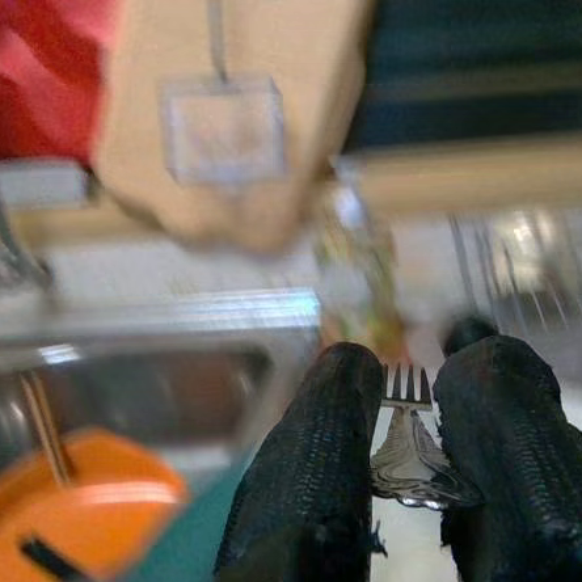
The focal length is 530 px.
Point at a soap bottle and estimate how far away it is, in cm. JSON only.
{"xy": [354, 249], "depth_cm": 51.1}
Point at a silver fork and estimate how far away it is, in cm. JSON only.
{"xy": [400, 481], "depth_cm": 8.1}
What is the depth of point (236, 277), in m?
0.664
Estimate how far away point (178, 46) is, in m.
0.598
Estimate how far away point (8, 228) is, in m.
0.636
